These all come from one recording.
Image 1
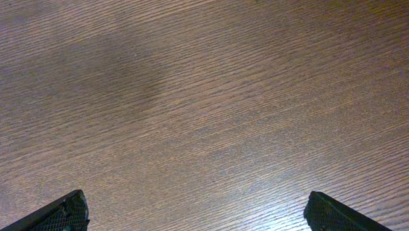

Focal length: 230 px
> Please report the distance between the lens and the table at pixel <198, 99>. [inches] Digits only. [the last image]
9
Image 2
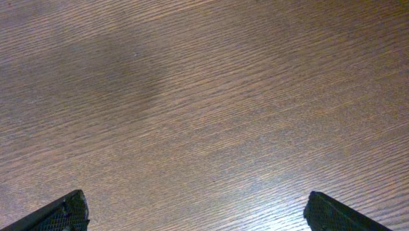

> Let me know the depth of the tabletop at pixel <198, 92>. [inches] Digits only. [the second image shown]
9
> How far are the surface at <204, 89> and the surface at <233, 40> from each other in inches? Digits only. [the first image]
2
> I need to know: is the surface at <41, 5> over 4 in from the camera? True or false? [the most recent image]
true
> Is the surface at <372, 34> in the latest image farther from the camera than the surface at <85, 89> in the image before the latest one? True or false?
true
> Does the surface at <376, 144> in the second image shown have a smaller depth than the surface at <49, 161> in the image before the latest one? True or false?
false
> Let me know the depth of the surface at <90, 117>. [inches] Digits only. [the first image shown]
8
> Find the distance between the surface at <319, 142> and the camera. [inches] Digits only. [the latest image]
9
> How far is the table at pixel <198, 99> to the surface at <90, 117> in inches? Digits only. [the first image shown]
4
